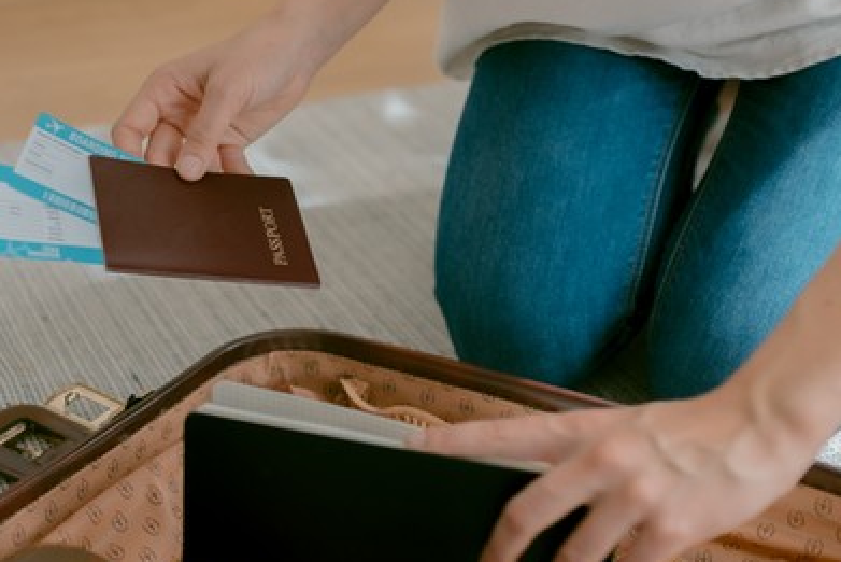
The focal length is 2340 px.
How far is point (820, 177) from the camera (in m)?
1.44
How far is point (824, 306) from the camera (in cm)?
108.0
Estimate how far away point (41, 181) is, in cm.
133.1
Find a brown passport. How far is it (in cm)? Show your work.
Position in the image: (201, 225)
Opposite edges: (97, 205), (308, 246)
Size in the image = √((308 - 97)² + (246 - 205)²) = 215 px
Real size ≈ 12.2 cm
Depth = focal length · real size / size in the image = 2340 · 12.2 / 215 = 132.8 cm
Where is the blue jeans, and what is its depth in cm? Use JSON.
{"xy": [642, 214], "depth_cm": 150.1}
